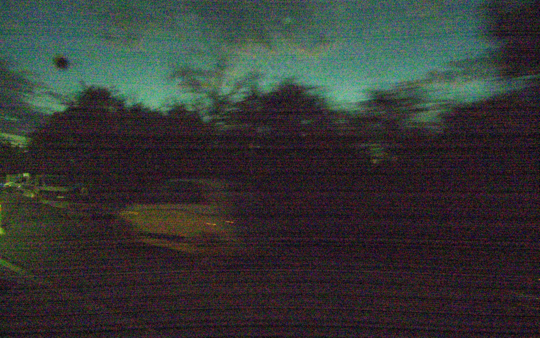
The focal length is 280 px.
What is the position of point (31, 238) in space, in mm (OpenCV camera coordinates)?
(-6037, 1568, 6977)

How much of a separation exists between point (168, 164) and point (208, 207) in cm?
895

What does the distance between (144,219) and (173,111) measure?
24.5ft

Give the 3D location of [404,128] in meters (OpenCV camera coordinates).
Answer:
(3.24, -1.05, 6.65)

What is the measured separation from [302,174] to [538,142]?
566 cm

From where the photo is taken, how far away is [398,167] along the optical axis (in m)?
8.01

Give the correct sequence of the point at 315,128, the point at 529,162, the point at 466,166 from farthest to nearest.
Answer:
the point at 315,128
the point at 466,166
the point at 529,162

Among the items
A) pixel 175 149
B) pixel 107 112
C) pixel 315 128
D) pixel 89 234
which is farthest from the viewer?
pixel 107 112

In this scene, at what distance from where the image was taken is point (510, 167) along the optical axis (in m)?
5.68

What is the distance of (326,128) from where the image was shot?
9281 mm

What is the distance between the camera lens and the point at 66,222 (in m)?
9.89

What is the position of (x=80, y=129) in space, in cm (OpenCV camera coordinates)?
(-1086, -247, 1577)

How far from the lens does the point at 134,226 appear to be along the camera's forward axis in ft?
19.0

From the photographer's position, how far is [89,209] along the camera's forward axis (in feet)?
32.7

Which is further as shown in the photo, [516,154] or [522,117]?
[516,154]

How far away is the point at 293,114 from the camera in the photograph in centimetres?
847

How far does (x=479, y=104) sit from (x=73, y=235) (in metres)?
12.1

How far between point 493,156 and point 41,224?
12838mm

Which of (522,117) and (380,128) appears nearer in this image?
(522,117)

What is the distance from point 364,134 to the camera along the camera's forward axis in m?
8.28

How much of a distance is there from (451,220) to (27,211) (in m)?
17.1

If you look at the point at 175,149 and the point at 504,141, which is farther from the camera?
the point at 175,149

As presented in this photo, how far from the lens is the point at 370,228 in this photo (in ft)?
29.4
